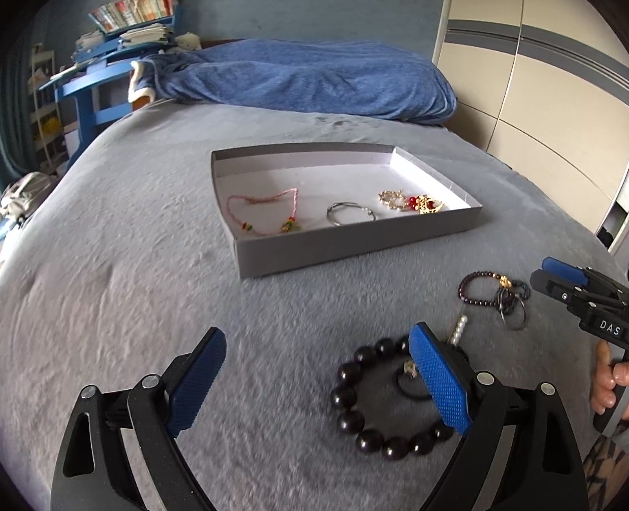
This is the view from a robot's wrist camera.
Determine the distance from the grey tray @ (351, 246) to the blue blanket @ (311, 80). Around 89.4 centimeters.
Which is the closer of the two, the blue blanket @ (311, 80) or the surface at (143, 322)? The surface at (143, 322).
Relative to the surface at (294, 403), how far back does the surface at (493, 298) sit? Around 7.6 centimeters.
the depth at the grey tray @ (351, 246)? Around 19.8 centimeters.
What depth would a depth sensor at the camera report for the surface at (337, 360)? Around 13.9 centimeters.
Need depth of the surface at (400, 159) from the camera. Around 37.5 centimeters.
